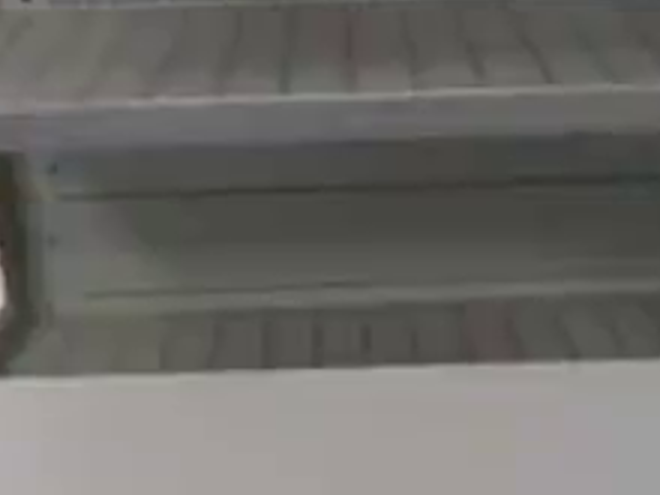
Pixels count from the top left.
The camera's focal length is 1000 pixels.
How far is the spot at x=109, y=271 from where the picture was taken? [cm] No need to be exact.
~128 cm
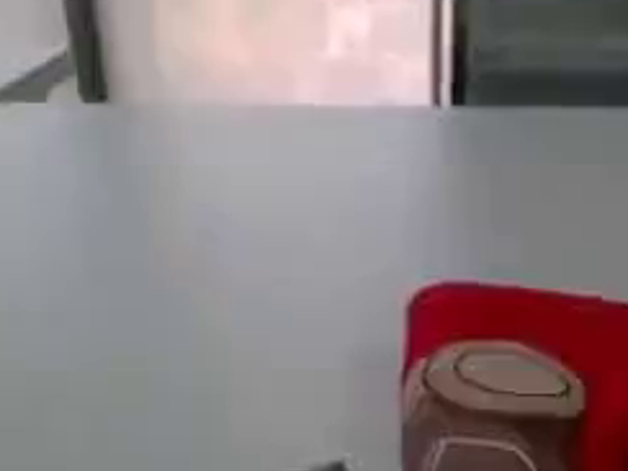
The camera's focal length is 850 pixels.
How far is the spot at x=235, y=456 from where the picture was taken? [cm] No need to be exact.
~24 cm
